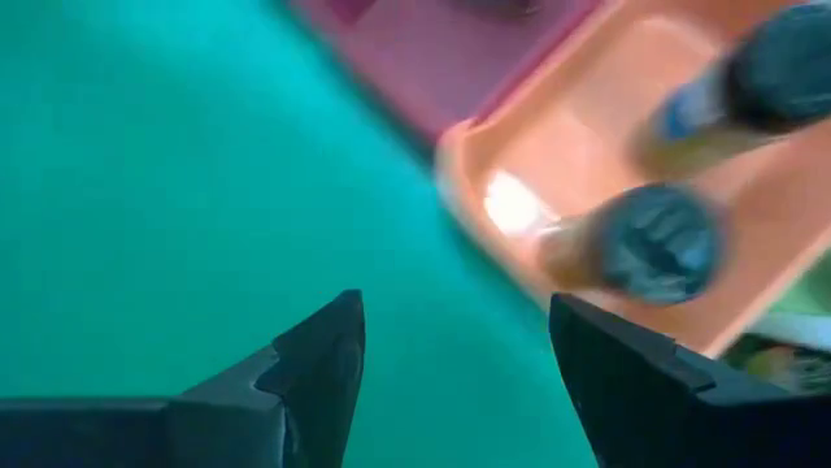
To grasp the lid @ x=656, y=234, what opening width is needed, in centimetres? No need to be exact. I'd put it at 4 centimetres.
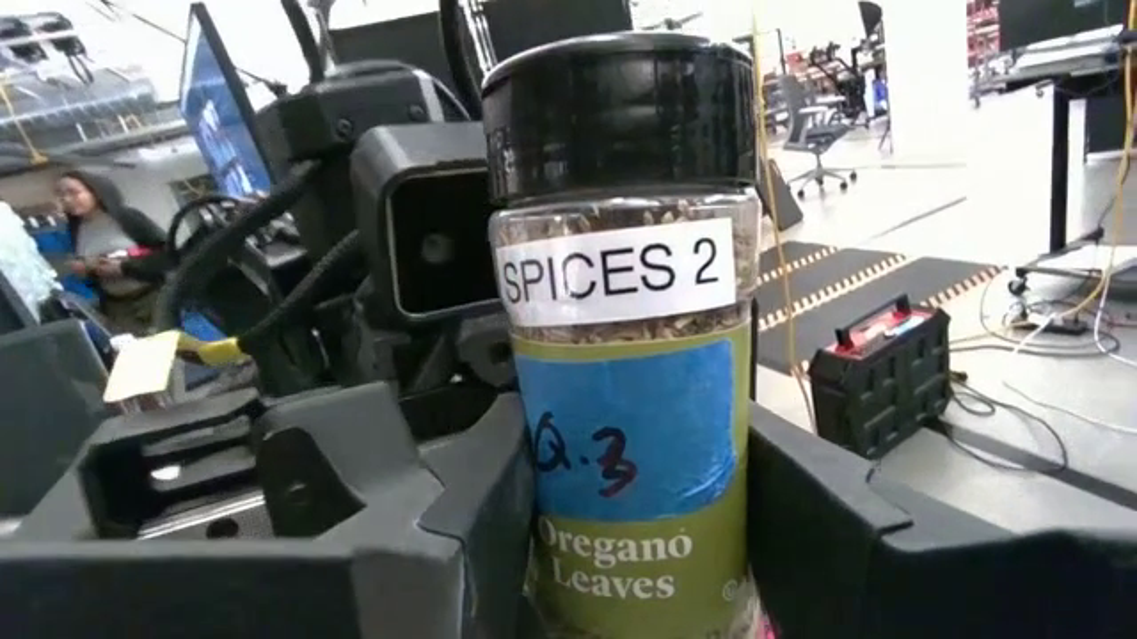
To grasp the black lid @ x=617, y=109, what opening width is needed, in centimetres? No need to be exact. I'd put it at 2 centimetres.
